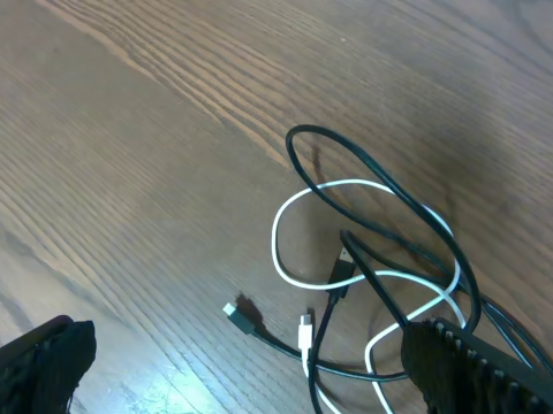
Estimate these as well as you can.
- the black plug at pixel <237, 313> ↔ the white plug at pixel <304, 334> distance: 52 mm
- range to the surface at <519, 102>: 330 mm
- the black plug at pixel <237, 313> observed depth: 281 mm
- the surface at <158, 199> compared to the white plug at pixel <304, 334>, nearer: the white plug at pixel <304, 334>
